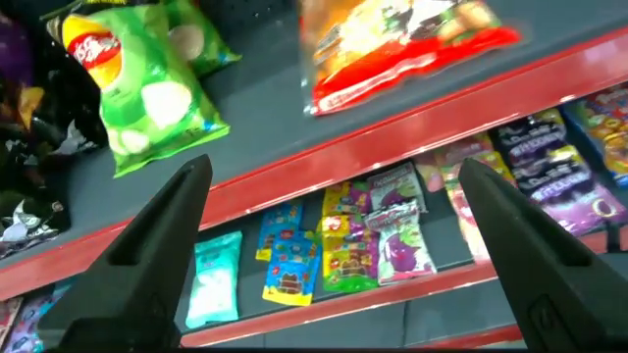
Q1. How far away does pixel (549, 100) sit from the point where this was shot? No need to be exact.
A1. around 0.25 m

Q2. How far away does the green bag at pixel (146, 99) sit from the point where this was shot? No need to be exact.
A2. around 0.34 m

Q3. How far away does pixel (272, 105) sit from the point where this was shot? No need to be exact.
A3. around 0.35 m

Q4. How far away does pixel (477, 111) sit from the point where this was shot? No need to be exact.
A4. around 0.26 m

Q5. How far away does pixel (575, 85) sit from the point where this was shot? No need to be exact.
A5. around 0.24 m

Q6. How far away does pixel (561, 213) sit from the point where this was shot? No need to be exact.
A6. around 0.53 m

